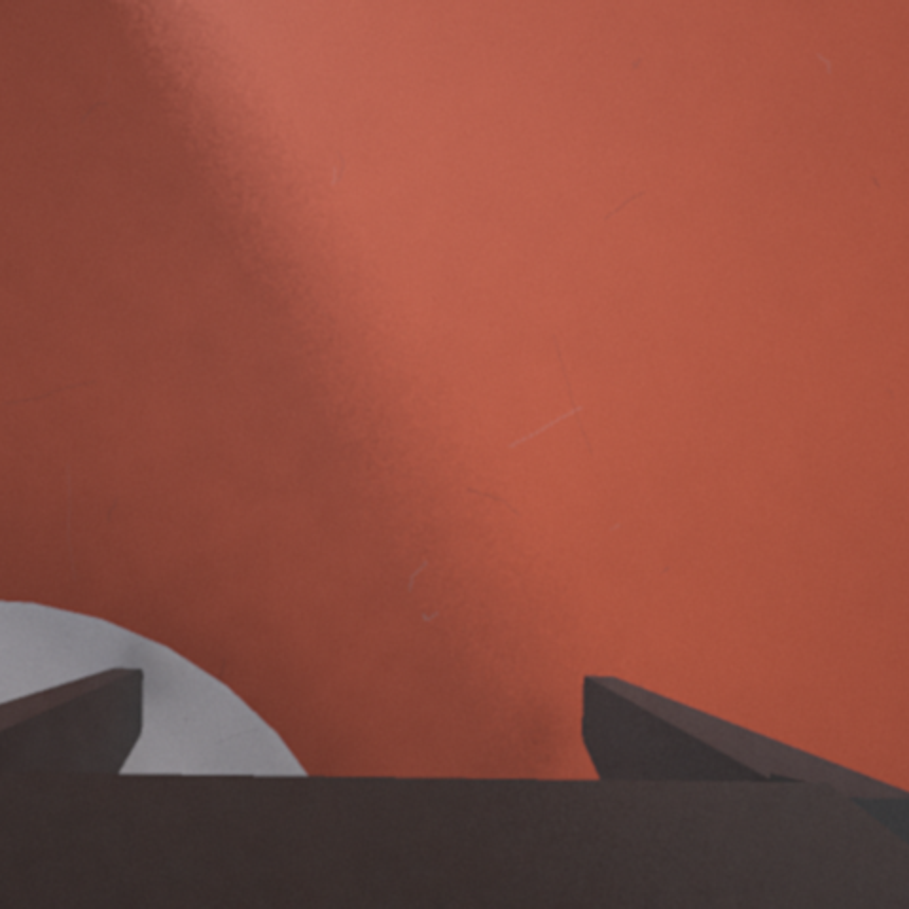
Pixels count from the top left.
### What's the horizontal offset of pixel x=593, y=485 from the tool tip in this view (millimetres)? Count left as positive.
-49

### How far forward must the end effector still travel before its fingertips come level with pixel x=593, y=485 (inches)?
0.8

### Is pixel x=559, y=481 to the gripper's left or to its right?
right

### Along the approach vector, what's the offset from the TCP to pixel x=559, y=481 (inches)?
0.8

